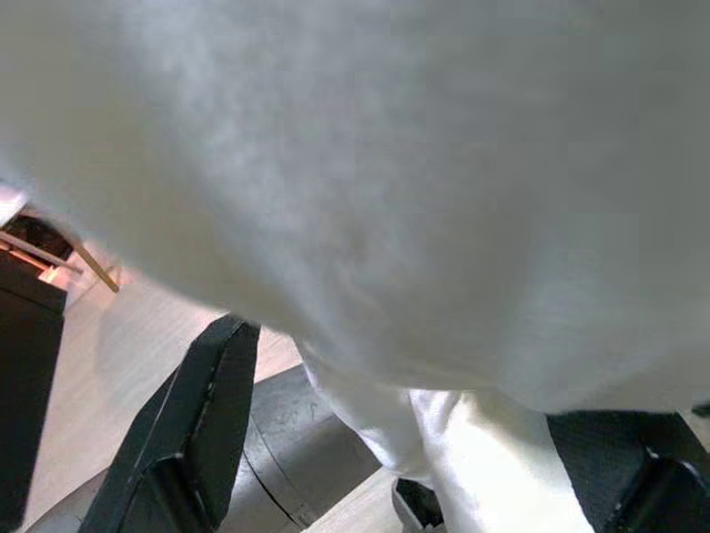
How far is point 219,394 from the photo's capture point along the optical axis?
0.080 meters

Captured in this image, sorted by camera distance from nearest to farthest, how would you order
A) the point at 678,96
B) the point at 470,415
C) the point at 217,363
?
the point at 678,96
the point at 217,363
the point at 470,415

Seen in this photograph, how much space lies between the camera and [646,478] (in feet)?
0.227

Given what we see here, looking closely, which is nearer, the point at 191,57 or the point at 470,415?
the point at 191,57

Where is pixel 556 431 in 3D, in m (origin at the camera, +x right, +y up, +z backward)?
(0.040, -0.034, -0.089)

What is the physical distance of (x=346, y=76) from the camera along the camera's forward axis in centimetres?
6.1

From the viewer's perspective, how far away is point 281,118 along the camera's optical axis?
0.214 ft

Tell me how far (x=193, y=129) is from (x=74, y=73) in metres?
0.018

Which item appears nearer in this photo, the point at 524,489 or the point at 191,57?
the point at 191,57

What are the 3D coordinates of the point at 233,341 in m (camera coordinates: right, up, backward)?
(-0.023, -0.016, -0.087)

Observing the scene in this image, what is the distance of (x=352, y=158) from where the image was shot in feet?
0.216

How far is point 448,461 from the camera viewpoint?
111mm

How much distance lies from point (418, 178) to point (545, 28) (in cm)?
2.4

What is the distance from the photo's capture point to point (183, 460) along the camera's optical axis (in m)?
0.068

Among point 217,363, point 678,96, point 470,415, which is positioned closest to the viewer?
point 678,96

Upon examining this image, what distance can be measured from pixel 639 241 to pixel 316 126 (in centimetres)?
4.8

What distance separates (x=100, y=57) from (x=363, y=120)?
0.039 metres

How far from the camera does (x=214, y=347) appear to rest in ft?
0.276

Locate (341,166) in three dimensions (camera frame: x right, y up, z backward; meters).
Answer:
(-0.002, 0.014, -0.066)

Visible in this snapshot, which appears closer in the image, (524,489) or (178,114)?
(178,114)

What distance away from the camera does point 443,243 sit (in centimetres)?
6.8
